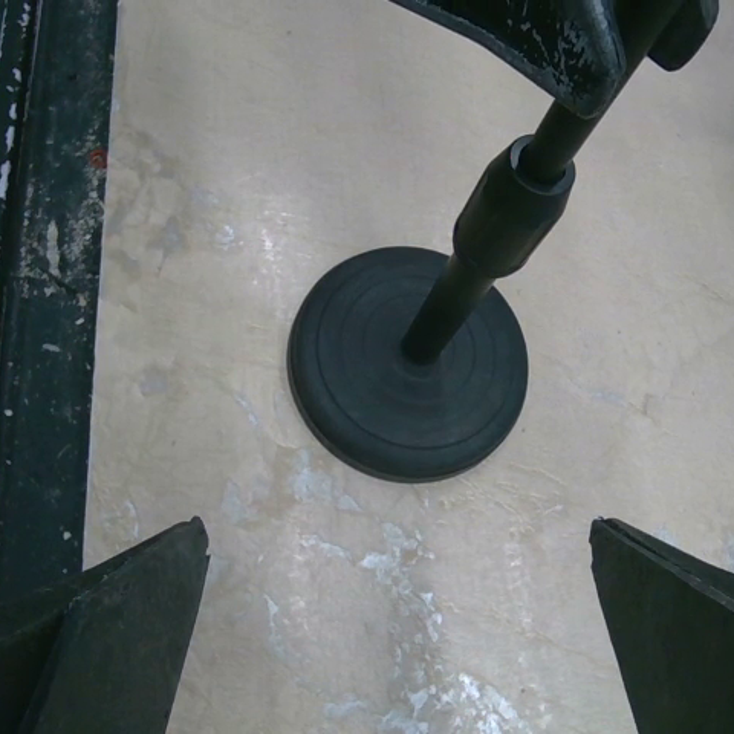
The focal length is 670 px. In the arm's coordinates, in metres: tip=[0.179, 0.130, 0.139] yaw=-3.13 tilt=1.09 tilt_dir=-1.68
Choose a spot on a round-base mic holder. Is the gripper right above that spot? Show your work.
Round-base mic holder: pixel (412, 419)
Where the gripper would land: (324, 573)
Gap right in the image: about 0.034 m
Gap up in the image: about 0.062 m
Image right, in the arm's axes = (cos(yaw), sin(yaw)) = (cos(-3.13), sin(-3.13)) = (-1.000, -0.012)
Image up, in the arm's axes = (-sin(yaw), cos(yaw)) = (0.012, -1.000)
Move = gap right * image right + gap up * image up = 0.034 * (-1.000, -0.012) + 0.062 * (0.012, -1.000) = (-0.033, -0.062) m
New position = tip + move = (0.179, 0.130) + (-0.033, -0.062) = (0.146, 0.068) m
Length of the move = sqrt((-0.033)^2 + (-0.062)^2) = 0.070 m
Lined up (within 0.02 m)? 0.070 >= 0.02, so no
